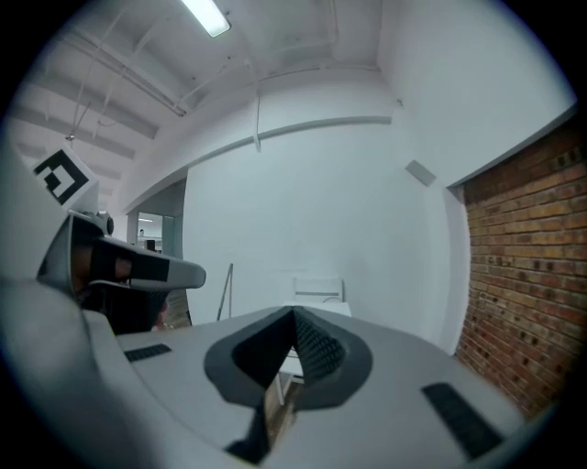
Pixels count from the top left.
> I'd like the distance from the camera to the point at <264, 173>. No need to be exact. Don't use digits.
One hundred eleven centimetres.
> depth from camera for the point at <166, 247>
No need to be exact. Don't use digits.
Three hundred thirty-three centimetres.
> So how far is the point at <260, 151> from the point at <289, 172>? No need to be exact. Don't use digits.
Thirty-nine centimetres.
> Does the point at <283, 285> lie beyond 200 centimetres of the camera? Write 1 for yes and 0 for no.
0
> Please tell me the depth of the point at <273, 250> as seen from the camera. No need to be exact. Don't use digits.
One hundred five centimetres.
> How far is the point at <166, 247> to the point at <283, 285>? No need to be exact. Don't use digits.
Four hundred forty-three centimetres.
